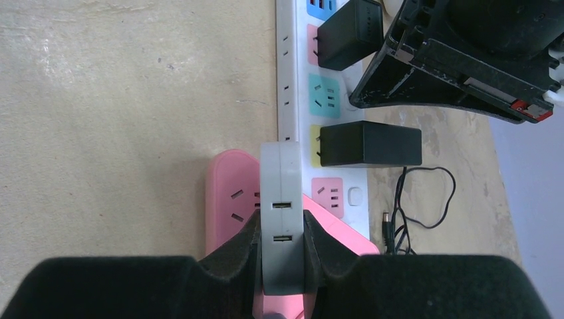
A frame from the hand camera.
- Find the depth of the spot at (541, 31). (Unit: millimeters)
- 142 mm
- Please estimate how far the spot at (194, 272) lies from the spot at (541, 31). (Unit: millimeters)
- 192 mm
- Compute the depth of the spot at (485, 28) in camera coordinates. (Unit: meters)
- 0.148 m
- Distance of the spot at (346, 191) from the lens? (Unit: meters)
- 0.246 m
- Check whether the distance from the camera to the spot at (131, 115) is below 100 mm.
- nope
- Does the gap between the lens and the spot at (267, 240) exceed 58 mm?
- yep
